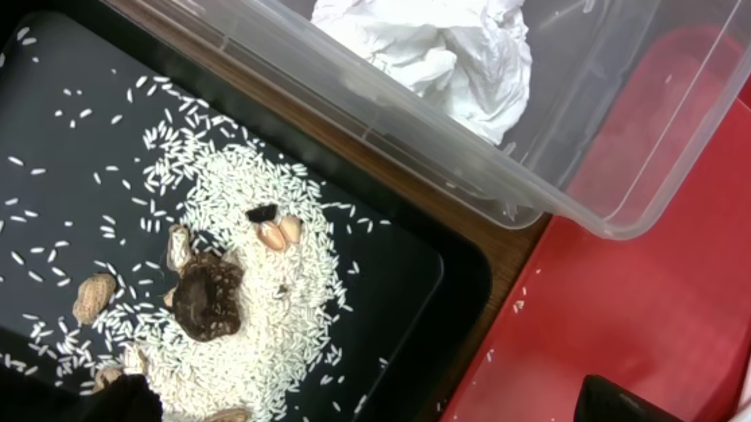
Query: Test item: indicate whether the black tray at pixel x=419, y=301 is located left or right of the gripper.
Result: Right.
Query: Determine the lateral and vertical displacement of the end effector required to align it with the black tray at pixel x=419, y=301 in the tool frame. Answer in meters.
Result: Right 0.031 m, down 0.075 m.
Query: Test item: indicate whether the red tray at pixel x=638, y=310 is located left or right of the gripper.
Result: Right.
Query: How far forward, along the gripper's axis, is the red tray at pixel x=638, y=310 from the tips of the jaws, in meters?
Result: About 0.182 m.
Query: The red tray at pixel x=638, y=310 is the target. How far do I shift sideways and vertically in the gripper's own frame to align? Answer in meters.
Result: Right 0.189 m, down 0.103 m.
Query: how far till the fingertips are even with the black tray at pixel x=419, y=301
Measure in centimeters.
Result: About 15.1 cm.
